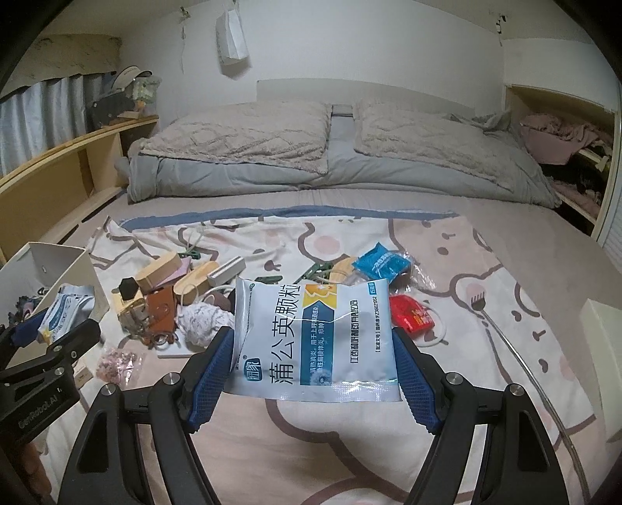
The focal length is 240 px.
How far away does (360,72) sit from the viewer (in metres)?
0.828

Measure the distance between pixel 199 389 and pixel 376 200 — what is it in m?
0.675

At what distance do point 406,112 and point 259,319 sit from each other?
39.97 inches

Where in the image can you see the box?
(58, 268)

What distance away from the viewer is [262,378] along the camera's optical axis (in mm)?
98

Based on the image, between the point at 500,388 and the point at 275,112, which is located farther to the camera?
the point at 275,112

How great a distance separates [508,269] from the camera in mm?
368

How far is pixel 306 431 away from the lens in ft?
0.595

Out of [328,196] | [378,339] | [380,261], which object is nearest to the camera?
[378,339]

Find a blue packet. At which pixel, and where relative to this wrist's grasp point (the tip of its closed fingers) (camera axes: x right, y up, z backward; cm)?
(383, 262), offset (10.0, 4.3, -20.5)

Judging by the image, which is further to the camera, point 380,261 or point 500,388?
point 380,261

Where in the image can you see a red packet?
(410,315)

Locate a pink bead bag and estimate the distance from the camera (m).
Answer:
(117, 361), 0.212 m

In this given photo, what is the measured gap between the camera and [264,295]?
12.1cm

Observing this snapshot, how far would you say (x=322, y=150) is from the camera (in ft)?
2.371

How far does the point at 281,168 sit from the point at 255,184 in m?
0.093

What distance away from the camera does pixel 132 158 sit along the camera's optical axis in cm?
61.6

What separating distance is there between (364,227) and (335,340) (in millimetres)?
369

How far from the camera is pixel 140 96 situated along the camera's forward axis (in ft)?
2.185

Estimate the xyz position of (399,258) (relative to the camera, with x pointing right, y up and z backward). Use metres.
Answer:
(0.128, 0.013, -0.339)

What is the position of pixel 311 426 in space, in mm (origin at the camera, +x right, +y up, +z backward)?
(-2, -146, -186)
